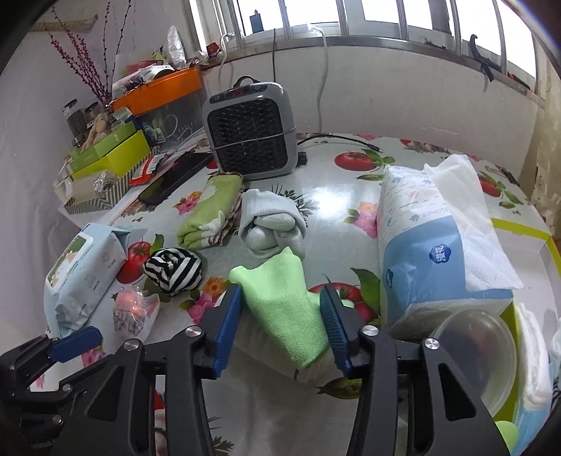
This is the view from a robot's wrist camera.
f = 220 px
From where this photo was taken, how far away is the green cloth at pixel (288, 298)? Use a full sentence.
The image puts the green cloth at pixel (288, 298) at a depth of 4 inches.
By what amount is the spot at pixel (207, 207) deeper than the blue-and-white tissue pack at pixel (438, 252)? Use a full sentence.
The extra depth of the spot at pixel (207, 207) over the blue-and-white tissue pack at pixel (438, 252) is 5 inches.
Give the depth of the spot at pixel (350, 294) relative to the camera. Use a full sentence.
The distance from the camera to the spot at pixel (350, 294) is 6 inches.
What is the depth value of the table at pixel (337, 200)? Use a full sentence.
The image puts the table at pixel (337, 200) at a depth of 10 inches.
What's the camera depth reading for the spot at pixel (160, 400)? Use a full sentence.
The depth at the spot at pixel (160, 400) is 5 inches.
